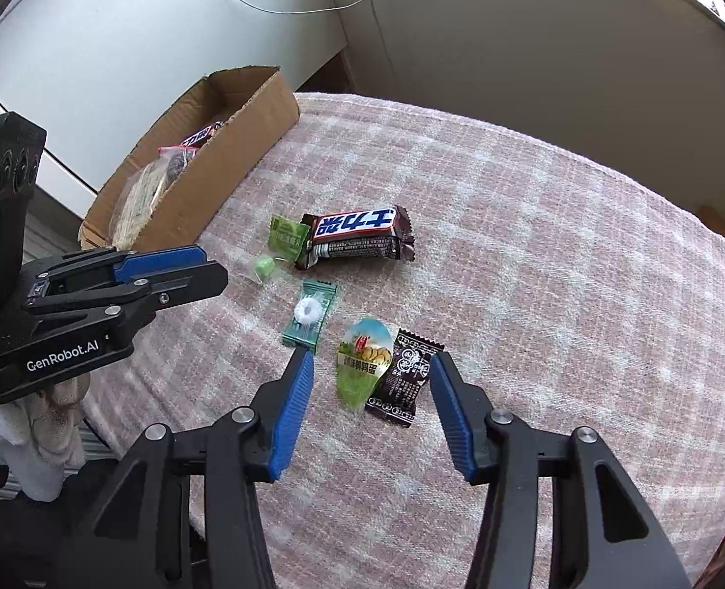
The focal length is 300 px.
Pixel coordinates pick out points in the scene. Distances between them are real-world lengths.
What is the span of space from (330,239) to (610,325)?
0.19 m

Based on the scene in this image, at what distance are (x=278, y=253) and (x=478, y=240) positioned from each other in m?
0.14

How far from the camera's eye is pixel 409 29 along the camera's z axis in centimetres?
43.6

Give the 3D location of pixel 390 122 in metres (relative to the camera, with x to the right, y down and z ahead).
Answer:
(0.025, -0.155, 0.242)

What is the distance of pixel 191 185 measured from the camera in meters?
0.21

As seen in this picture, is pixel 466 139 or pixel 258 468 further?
pixel 466 139

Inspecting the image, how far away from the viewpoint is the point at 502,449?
0.06 metres

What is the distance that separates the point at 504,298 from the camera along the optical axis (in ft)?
0.56

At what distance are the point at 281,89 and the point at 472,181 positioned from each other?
19.4 cm

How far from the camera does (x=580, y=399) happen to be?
0.14 m

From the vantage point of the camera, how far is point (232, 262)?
230 mm

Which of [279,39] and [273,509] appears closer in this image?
[273,509]

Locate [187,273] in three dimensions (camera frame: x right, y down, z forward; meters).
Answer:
(-0.087, -0.010, 0.132)

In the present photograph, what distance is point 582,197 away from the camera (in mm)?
177

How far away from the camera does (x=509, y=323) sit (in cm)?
16.6

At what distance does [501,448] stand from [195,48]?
0.56 meters

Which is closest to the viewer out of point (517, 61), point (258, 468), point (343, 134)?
point (258, 468)
